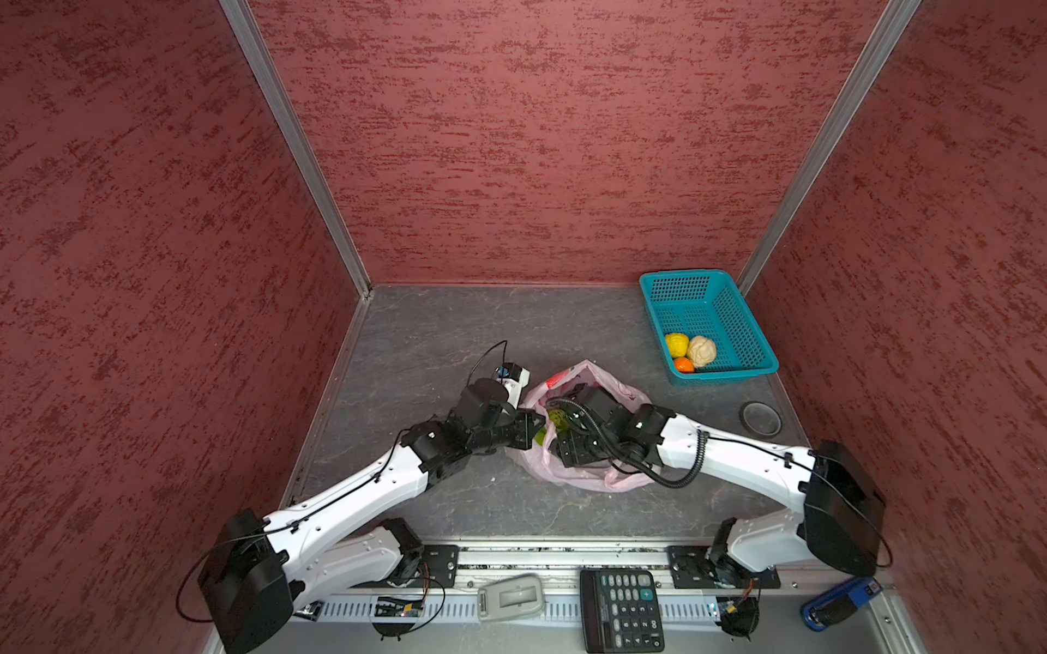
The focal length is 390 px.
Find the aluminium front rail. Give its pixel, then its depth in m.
(559, 565), 0.768 m
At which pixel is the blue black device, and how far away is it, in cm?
(843, 598), 69.4 cm
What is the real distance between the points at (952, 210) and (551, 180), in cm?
74.9
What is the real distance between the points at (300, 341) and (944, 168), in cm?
131.6
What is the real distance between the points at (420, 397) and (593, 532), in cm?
50.9
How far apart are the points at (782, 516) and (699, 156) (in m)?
0.780
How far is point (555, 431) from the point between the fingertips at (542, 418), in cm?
4.7
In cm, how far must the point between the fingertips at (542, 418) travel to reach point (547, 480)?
11.3
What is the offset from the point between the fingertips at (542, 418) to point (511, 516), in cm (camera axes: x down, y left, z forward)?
21.2, 6.3, 4.1
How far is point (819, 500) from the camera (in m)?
0.418
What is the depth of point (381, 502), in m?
0.497
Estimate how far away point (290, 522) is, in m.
0.433
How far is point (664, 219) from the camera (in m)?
1.081
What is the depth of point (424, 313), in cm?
116.9
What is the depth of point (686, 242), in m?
1.145
